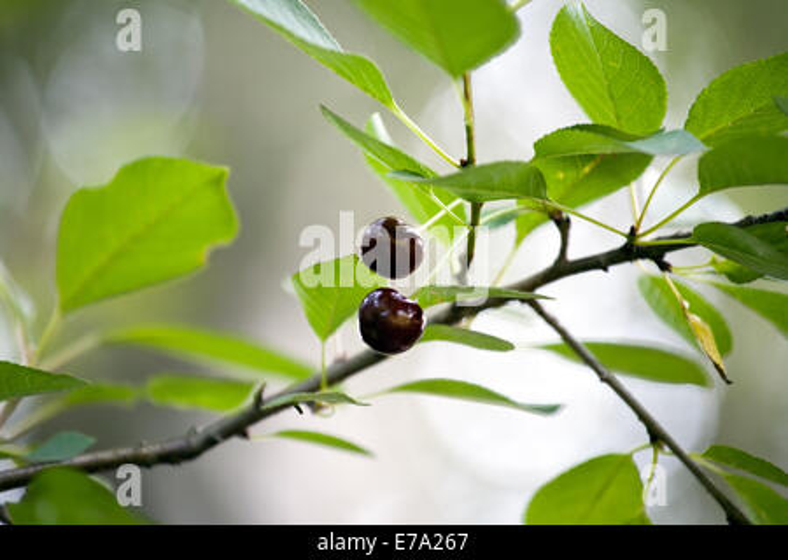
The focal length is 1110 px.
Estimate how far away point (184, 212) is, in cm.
32.8
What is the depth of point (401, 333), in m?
0.27
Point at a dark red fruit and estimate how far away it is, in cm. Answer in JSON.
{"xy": [389, 321], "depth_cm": 26.9}
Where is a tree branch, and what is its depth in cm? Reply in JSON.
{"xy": [643, 415], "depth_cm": 27.0}
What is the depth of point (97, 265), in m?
0.34
